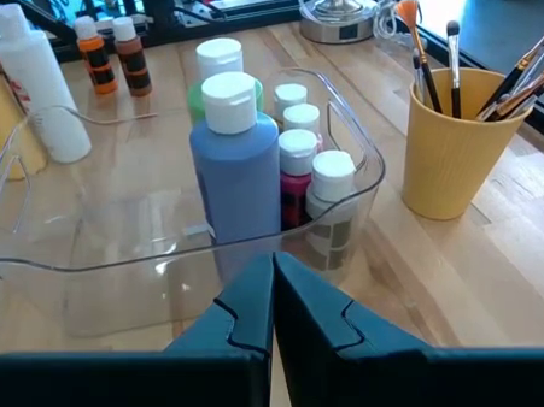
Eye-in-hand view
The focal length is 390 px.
Question: For this image, determine the depth of point column 5, row 329. No need to be exact. Tell me briefly.
Answer: 285mm.

Question: For this image, determine the depth of point column 422, row 301. No need to be exact. Tell me briefly.
Answer: 294mm.

Question: For this image, determine the depth of point column 91, row 344. No need to be exact. Tell me briefly.
Answer: 275mm.

Question: For this image, determine the depth of point column 416, row 48. No need to be exact. Tell me briefly.
Answer: 299mm.

Question: For this image, determine the depth of point column 45, row 155. No need to be exact. Tell me briefly.
Answer: 436mm.

Question: For this image, determine the depth of point column 241, row 155. No need to be exact. Tell me briefly.
Answer: 202mm.

Question: Work out how far point column 45, row 155 is from point column 5, row 329. No need to be exact. Tell me briefly.
Answer: Close to 223mm.

Question: Find the depth of point column 363, row 194. No need to be exact. Tell me briefly.
Answer: Depth: 229mm.

